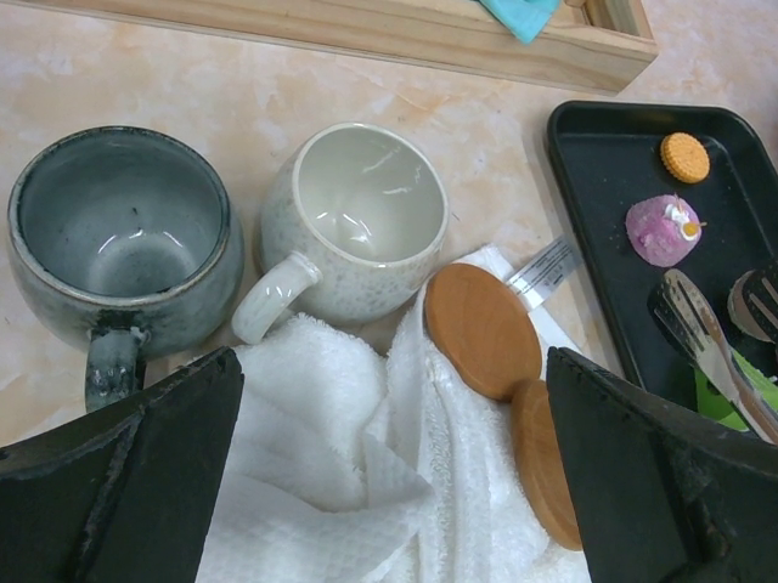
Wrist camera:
**Question:** Horizontally in the camera view, the space between the white mug at pixel column 353, row 219 and the pink sweet at pixel column 658, row 219 lies on which side of the pink sweet at pixel column 658, row 219, right or left?
**Answer:** Left

**Question:** If I flick the orange biscuit at pixel column 682, row 152 sideways toward whichever left-or-right border of the image is farthest, does it go right or left?
**Answer:** Left

